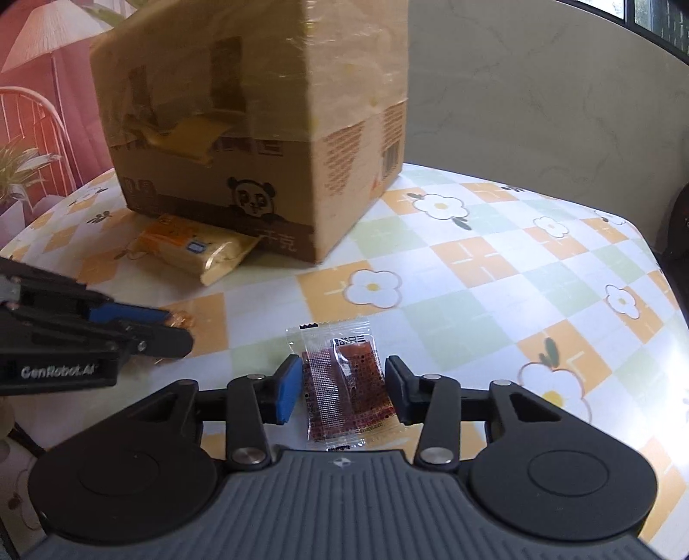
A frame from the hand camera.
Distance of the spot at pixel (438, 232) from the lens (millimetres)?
273 millimetres

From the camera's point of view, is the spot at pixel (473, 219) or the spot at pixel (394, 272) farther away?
The spot at pixel (473, 219)

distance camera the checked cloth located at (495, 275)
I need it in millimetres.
228 millimetres

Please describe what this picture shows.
A black gripper is positioned around a small clear packet with reddish-brown contents on a patterned table, with another gripper at the left and a cardboard box and a golden wrapped packet behind.

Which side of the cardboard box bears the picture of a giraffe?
None is visible; the box shows a panda.

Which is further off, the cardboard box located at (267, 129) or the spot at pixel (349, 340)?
The cardboard box located at (267, 129)

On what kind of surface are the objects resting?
A table with a checked, floral covering.

